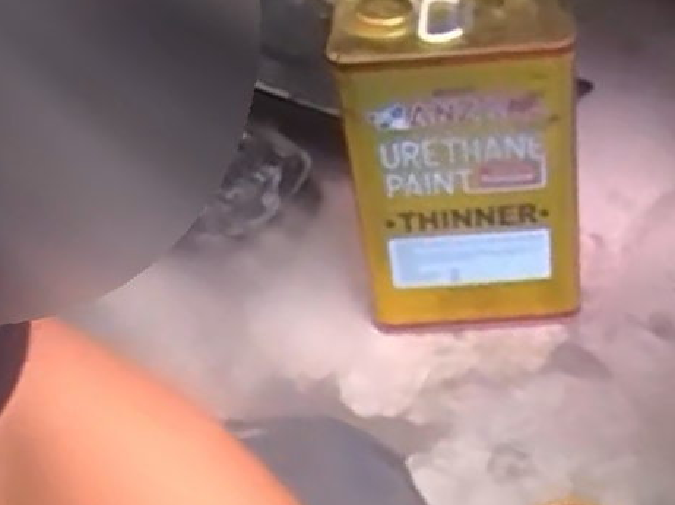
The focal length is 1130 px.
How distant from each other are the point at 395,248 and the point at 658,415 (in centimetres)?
22.3

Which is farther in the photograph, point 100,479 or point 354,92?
point 354,92

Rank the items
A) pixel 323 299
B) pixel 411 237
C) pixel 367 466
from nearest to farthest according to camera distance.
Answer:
pixel 367 466 < pixel 411 237 < pixel 323 299

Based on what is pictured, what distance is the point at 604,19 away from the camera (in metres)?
1.196

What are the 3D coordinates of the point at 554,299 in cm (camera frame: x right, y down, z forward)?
(16.5, 3.6, 85.3)

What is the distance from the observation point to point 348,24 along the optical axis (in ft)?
2.516

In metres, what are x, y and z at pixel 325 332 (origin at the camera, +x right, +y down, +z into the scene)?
(-0.009, 0.062, 0.908)

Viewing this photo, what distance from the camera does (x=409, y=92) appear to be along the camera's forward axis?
0.752 metres

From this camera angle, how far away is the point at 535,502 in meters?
0.748

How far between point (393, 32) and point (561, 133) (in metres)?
0.136

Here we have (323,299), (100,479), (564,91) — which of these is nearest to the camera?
(100,479)

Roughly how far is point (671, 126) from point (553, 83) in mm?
326

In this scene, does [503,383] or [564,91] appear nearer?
[564,91]

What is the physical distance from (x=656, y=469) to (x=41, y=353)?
0.501 meters

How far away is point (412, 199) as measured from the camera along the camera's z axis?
0.801 metres

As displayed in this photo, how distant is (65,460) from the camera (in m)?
0.362

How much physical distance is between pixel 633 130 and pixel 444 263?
0.305 m

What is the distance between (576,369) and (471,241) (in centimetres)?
12.5

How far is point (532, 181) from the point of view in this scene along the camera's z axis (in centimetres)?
78.4

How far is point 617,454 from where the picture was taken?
0.769m

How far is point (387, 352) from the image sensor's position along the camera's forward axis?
0.885 meters

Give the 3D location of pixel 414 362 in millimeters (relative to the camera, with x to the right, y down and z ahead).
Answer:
(59, 83, 870)

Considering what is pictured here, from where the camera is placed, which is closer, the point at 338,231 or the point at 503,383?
the point at 503,383
